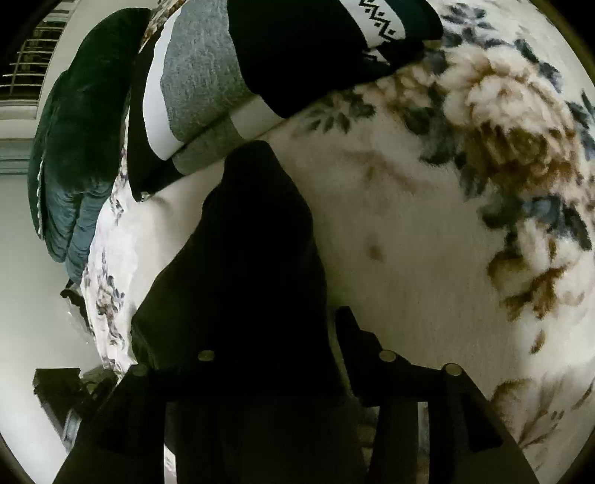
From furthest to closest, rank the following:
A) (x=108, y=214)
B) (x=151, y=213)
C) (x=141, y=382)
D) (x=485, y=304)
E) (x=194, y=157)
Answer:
(x=108, y=214) > (x=151, y=213) > (x=194, y=157) > (x=485, y=304) > (x=141, y=382)

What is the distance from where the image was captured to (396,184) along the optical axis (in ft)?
0.35

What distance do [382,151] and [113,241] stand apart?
1.327 ft

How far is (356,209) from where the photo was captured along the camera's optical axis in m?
0.12

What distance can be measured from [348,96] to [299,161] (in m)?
0.05

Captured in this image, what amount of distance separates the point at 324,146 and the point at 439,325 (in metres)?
0.12

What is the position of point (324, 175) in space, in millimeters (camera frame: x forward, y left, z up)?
(126, -17, 44)

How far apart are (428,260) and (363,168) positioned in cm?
5.9

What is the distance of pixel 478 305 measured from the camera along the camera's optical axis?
91mm

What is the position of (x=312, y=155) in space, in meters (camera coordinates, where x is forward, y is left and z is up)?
(0.128, -0.010, 0.058)

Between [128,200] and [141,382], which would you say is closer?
[141,382]

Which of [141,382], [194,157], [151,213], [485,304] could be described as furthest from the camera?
[151,213]

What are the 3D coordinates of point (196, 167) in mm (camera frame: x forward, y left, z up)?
(166, 81, 69)

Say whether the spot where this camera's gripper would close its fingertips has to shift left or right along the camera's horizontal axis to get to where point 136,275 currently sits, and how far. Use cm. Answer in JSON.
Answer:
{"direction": "left", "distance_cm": 21.7}

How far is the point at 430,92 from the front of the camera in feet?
0.30

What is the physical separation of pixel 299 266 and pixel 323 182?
0.163 ft

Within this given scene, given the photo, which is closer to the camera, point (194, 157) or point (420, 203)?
point (420, 203)

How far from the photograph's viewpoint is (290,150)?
13.5 centimetres

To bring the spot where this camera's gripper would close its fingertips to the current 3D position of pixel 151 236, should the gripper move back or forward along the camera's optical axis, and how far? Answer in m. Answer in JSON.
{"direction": "forward", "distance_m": 0.098}

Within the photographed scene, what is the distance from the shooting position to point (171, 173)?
17.2 cm

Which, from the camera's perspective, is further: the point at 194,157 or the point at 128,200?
the point at 128,200

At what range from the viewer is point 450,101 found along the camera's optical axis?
0.283 feet

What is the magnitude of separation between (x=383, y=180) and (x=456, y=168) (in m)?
0.04

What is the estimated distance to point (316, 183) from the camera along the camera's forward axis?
5.06 inches

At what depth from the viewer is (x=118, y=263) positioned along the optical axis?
0.29 m

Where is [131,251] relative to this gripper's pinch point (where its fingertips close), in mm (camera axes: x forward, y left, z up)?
(131, 230, 37)

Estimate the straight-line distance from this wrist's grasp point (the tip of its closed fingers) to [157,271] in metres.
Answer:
0.19
